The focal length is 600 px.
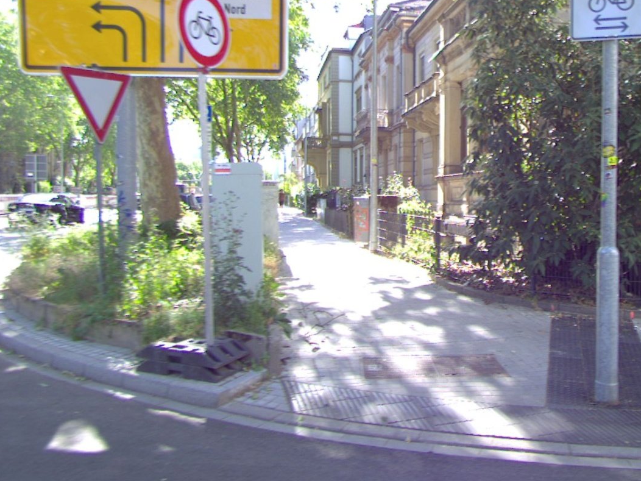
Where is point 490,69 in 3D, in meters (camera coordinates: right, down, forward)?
(1.92, -1.86, 6.52)

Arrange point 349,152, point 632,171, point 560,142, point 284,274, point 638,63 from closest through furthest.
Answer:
point 638,63 → point 632,171 → point 560,142 → point 284,274 → point 349,152

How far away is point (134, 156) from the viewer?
38.7 feet

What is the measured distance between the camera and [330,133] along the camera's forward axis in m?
44.3

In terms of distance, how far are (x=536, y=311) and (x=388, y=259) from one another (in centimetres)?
529

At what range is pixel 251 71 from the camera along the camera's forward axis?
8.02 meters

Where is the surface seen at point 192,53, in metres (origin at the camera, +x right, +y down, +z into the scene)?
(-0.97, -1.39, 4.79)

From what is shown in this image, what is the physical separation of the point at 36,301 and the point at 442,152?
9.77 meters

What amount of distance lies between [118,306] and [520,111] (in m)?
5.68

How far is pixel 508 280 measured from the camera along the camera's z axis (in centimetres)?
771

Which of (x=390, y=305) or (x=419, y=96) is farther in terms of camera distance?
(x=419, y=96)

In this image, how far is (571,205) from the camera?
266 inches

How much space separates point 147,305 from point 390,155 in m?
25.5

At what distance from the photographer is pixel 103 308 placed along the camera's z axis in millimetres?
6256

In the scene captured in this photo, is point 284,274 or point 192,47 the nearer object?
point 192,47

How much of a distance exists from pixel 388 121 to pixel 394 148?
2.52m

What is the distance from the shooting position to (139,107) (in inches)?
458

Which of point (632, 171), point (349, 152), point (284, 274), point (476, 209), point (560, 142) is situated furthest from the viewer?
point (349, 152)

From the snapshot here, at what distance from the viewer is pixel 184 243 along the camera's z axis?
1124 centimetres

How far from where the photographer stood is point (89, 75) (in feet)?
21.7

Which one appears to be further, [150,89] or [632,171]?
[150,89]

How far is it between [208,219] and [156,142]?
672cm

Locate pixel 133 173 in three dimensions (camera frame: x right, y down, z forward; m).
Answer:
(-3.40, -1.21, 11.86)
